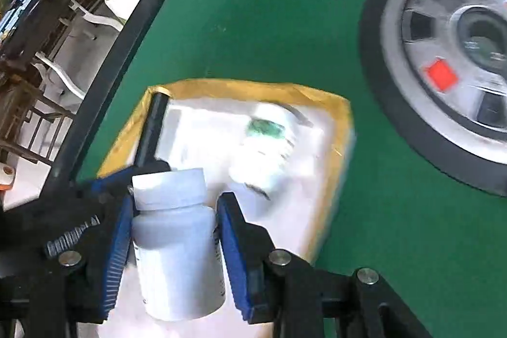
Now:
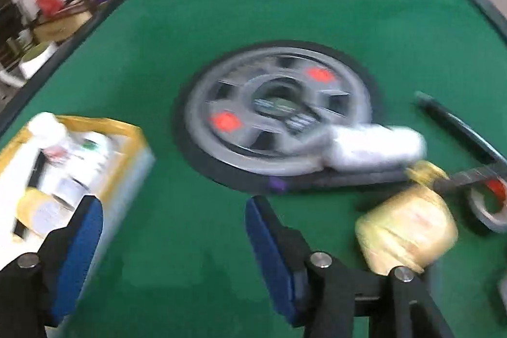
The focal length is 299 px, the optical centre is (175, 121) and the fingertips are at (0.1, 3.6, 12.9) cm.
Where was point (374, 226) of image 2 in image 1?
out of view
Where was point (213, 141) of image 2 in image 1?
[431, 106]
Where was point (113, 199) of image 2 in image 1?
[324, 214]
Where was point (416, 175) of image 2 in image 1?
out of view
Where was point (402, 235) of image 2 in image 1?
out of view
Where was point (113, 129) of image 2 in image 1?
[301, 100]
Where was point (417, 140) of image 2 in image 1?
out of view
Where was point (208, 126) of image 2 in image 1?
[420, 81]
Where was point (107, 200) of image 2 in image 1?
[321, 219]
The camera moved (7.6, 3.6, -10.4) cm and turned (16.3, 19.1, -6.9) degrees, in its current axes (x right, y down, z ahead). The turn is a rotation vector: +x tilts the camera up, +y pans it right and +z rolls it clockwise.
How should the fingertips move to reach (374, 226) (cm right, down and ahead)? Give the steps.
Same point in image 1: out of view, so can't triangulate
Estimated depth ≈ 15.9 cm
Right of the camera ≈ 13.4 cm
Down from the camera ≈ 7.0 cm
From the fingertips = (right, down, depth) − fingertips = (13.4, 7.0, 15.9) − (0.1, 3.6, 12.9) = (13.3, 3.4, 3.0) cm
Would closing now pinch that exact spot? no
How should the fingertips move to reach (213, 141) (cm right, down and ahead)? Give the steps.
Same point in image 1: (431, 106)
Lens distortion: too large to triangulate
Estimated depth ≈ 29.1 cm
Right of the camera = (x − centre x) × depth / focal length = (213 − 175) × 29.1 / 299 = 3.7 cm
Down from the camera = (y − centre y) × depth / focal length = (141 − 121) × 29.1 / 299 = 1.9 cm
From the fingertips = (right, down, depth) − fingertips = (3.7, 1.9, 29.1) − (0.1, 3.6, 12.9) = (3.6, -1.7, 16.2) cm
Would closing now pinch that exact spot? no
